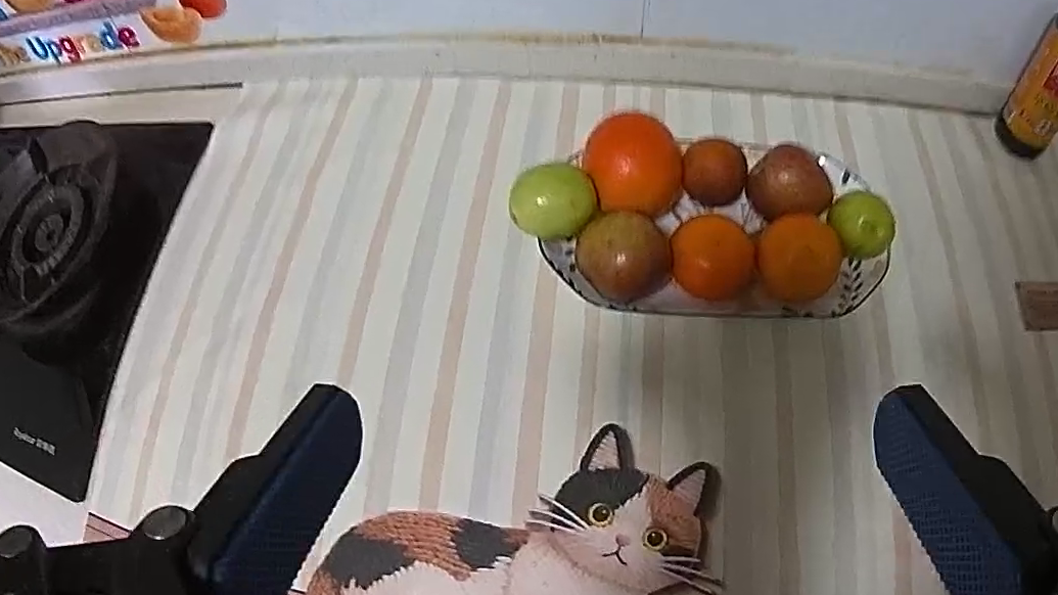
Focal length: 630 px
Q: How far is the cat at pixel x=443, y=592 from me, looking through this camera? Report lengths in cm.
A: Around 33.8 cm.
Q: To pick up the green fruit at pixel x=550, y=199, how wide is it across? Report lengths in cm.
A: Around 6.1 cm across.
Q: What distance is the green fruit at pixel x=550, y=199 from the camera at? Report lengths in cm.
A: About 42.8 cm from the camera.
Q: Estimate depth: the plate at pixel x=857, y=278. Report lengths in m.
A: The depth is 0.461 m.
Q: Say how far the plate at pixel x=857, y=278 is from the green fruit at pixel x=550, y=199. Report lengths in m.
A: Looks like 0.243 m.
